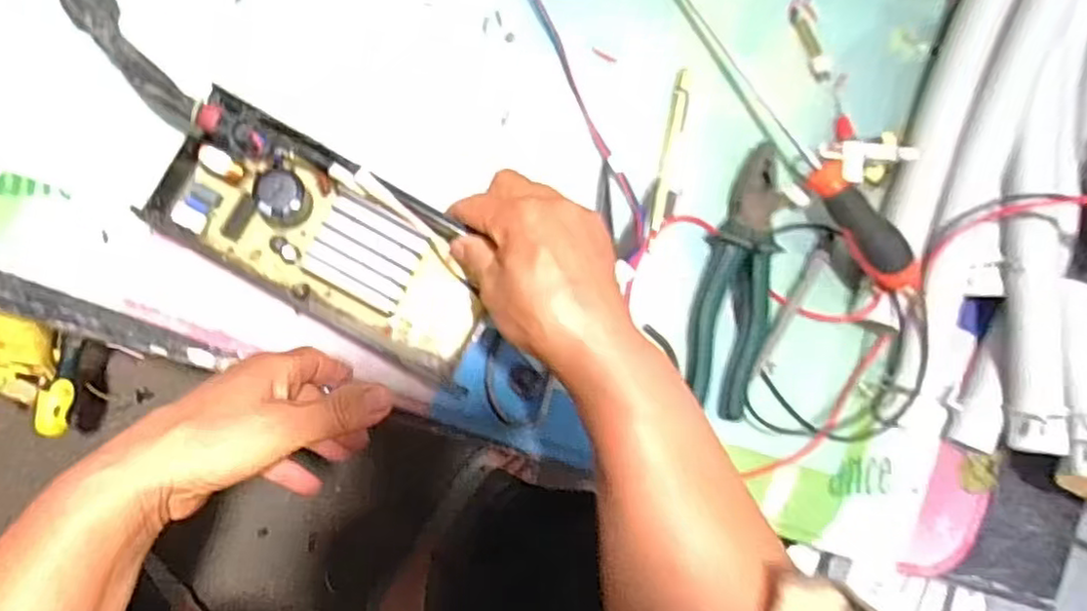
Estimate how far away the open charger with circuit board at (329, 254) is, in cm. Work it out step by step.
Edges: (173, 157), (477, 333)
Real size ≈ 21.5 cm
Apparent size = sqrt((477 - 173)^2 + (333 - 157)^2) = 351 px
Focal length ≈ 660 px
Depth = focal length * real size / apparent size = 660 * 21.5 / 351 = 40.4 cm
